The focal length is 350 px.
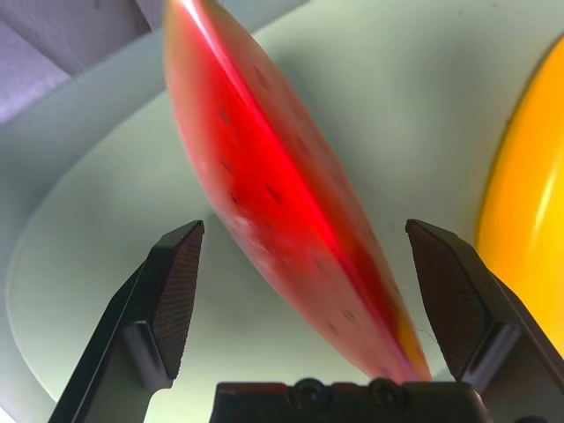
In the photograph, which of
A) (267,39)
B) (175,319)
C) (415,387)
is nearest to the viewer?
(415,387)

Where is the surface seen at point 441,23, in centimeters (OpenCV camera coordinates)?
(6.9, -7.9, 14.4)

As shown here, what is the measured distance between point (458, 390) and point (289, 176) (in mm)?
57

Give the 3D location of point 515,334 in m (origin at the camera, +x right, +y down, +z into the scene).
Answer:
(0.049, 0.025, 0.071)

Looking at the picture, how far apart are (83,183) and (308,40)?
10.6 cm

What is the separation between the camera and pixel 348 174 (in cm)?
15.3

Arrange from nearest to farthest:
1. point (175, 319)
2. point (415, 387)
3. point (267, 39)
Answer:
point (415, 387) → point (175, 319) → point (267, 39)

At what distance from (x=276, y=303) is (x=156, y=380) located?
0.082 metres

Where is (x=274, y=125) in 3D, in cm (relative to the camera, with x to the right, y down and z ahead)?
(-0.1, -2.1, 8.7)

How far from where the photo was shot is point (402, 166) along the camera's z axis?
15.6cm

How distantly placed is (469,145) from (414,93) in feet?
0.120

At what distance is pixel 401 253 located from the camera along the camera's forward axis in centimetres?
16.5

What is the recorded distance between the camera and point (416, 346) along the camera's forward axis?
0.107 meters

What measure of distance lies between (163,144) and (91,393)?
0.314 feet

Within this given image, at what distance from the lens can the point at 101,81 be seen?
128 mm

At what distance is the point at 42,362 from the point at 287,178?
0.143 meters

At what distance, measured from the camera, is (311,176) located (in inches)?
3.58

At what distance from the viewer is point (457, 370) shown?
0.086 m

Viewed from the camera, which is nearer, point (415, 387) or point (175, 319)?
point (415, 387)

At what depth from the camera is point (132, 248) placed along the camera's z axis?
144mm

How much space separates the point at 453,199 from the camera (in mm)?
163

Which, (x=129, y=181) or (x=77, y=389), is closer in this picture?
(x=77, y=389)

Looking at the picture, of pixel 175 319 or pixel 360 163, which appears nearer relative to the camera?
pixel 175 319
